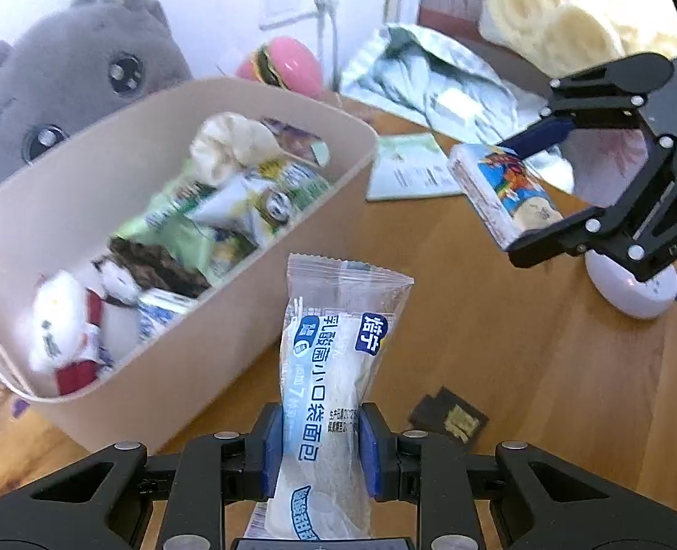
The camera sees the spot at x=357, y=280 at a depth of 12 centimetres.
Measured from the camera, the spot at x=518, y=113 is 67 centimetres away.
The spot at x=85, y=475 appears at a camera distance of 8 centimetres.
